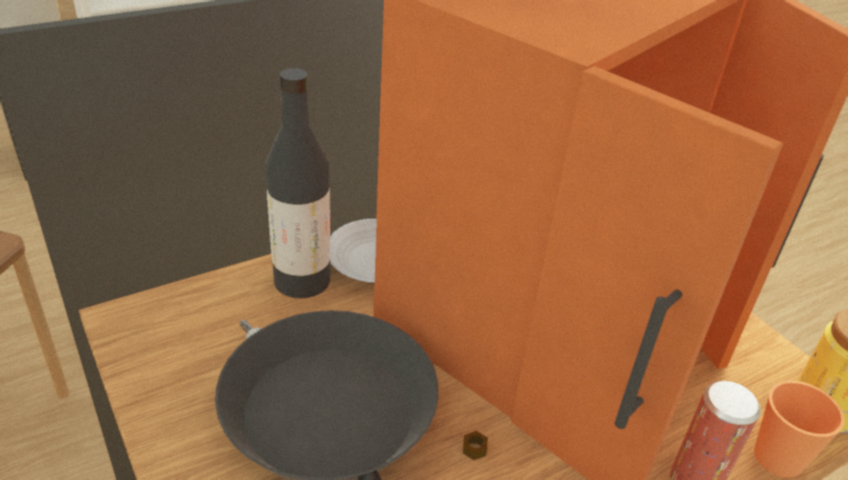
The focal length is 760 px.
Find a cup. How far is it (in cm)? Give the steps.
Position in the image: (788, 441)
Endpoints: (758, 460), (823, 391)
Apparent span = sqrt((823 - 758)**2 + (460 - 391)**2) = 95 px
Actual span ~ 10.2 cm
Depth = focal length * actual span / apparent span = 760 * 10.2 / 95 = 81.6 cm
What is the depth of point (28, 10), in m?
2.815
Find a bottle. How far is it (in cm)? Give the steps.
Position in the image: (298, 197)
Endpoints: (267, 184), (328, 182)
Apparent span = sqrt((328 - 267)**2 + (184 - 182)**2) = 61 px
Actual span ~ 7.2 cm
Depth = focal length * actual span / apparent span = 760 * 7.2 / 61 = 89.7 cm
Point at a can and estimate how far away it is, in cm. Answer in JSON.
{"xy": [716, 433], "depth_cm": 72.6}
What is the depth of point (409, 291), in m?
0.893
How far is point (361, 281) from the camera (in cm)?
103.5
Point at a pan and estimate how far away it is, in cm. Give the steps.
Position in the image: (327, 396)
Endpoints: (215, 395), (438, 395)
Apparent span = 438 - 215 = 223 px
Actual span ~ 23.9 cm
Depth = focal length * actual span / apparent span = 760 * 23.9 / 223 = 81.5 cm
